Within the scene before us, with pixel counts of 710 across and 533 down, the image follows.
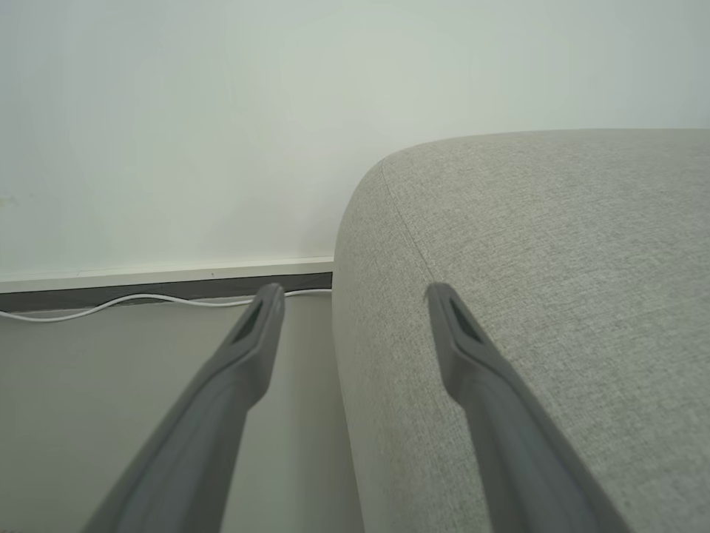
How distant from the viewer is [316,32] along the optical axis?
1.223 ft

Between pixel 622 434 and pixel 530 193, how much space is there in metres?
0.14

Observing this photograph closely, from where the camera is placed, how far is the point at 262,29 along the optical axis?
0.36 m

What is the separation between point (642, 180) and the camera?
0.703 feet

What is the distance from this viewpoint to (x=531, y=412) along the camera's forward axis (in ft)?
0.23

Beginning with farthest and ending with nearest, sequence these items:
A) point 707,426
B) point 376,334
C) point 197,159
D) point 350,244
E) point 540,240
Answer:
point 197,159 → point 350,244 → point 376,334 → point 540,240 → point 707,426

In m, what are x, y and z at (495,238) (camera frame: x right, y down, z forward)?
(0.072, -0.014, 0.189)

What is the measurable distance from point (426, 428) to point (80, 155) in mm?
481

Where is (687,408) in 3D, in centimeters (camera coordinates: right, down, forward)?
(10.4, 4.4, 11.4)

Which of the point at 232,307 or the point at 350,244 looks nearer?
the point at 350,244

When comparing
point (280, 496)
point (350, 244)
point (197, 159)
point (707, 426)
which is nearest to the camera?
point (707, 426)

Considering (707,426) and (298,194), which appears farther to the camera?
(298,194)

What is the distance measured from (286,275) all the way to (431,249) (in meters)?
0.39

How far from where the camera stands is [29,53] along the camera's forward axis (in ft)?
1.11

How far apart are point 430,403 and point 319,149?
371 millimetres

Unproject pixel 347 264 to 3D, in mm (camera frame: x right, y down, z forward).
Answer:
(-6, -1, 282)

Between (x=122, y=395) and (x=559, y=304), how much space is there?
0.49m

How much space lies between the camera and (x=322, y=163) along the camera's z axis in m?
0.47

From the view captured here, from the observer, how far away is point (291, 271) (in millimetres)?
560

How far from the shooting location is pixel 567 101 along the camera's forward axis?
1.519 ft

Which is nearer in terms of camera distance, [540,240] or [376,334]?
[540,240]

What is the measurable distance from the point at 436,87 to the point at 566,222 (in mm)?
306

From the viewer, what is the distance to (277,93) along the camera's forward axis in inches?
15.96
